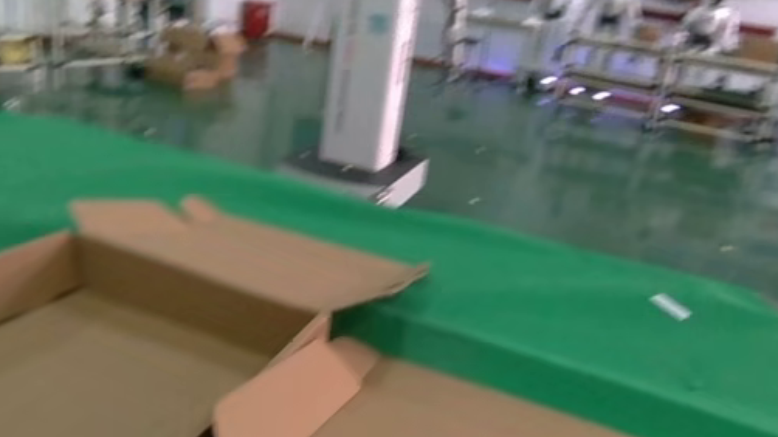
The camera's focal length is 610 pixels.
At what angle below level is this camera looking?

about 22 deg

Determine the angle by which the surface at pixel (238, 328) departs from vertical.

about 8 deg

